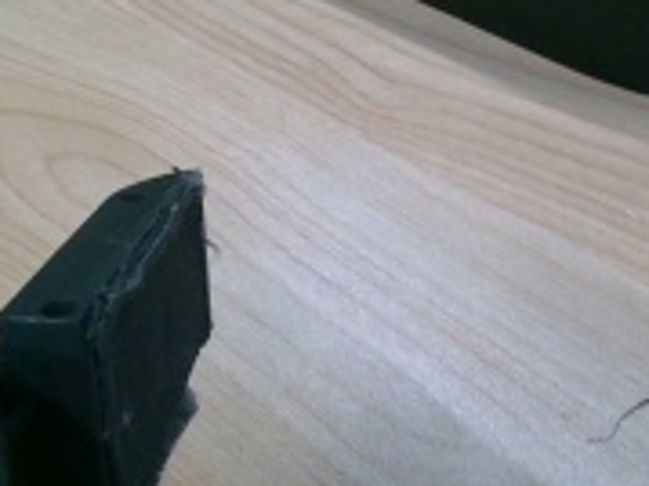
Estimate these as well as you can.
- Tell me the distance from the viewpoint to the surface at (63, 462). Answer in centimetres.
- 7.1 centimetres
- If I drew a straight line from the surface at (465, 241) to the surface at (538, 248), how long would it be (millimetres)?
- 14 millimetres
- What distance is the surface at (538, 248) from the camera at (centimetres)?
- 15.2 centimetres
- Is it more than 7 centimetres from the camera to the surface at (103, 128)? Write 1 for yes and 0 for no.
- 1
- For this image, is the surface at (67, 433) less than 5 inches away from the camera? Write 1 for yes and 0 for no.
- 1
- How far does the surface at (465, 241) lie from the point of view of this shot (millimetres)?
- 154 millimetres
